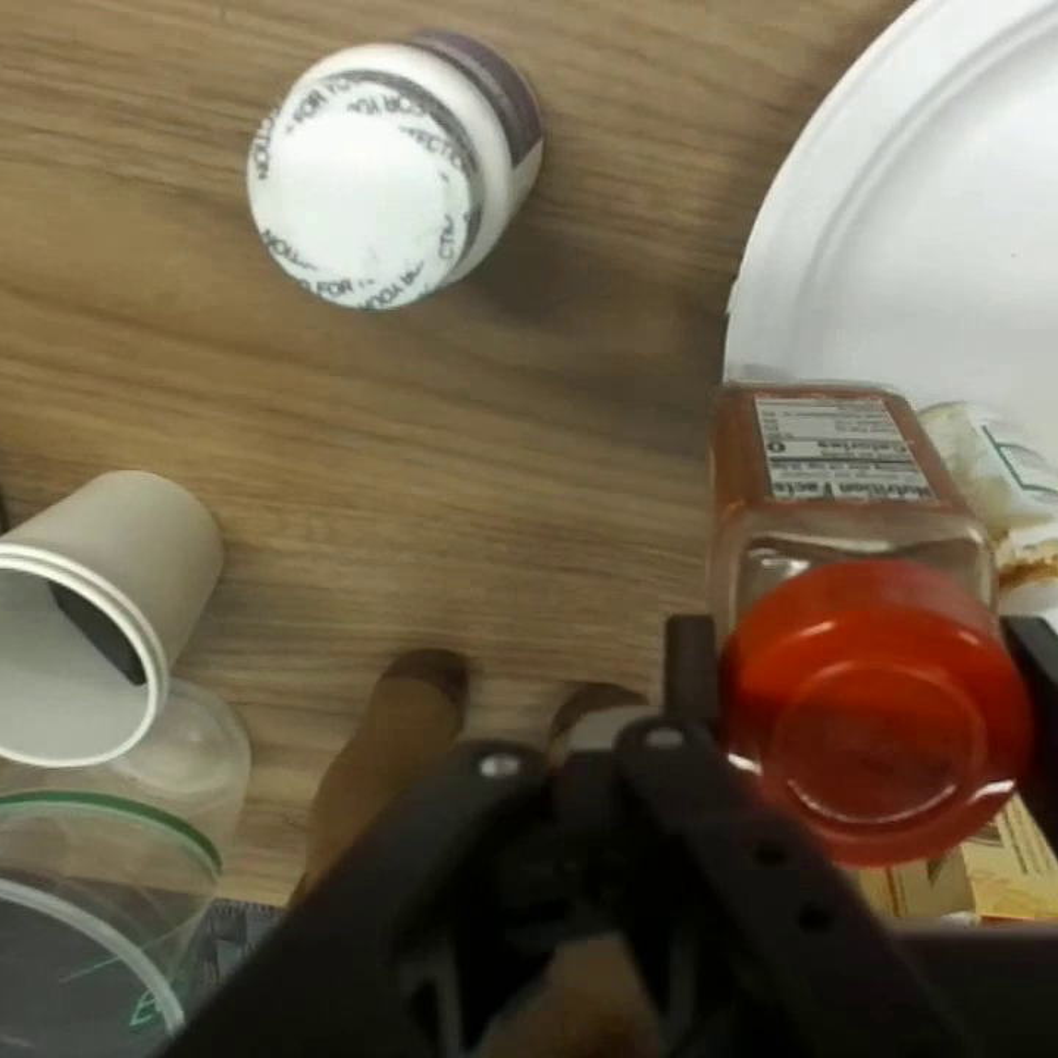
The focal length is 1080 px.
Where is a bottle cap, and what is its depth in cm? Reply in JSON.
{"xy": [876, 707], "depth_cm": 14.4}
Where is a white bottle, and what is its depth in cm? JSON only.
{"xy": [1052, 553], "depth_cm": 22.7}
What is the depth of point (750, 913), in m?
0.088
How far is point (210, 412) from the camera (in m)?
0.300
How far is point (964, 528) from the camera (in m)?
0.167
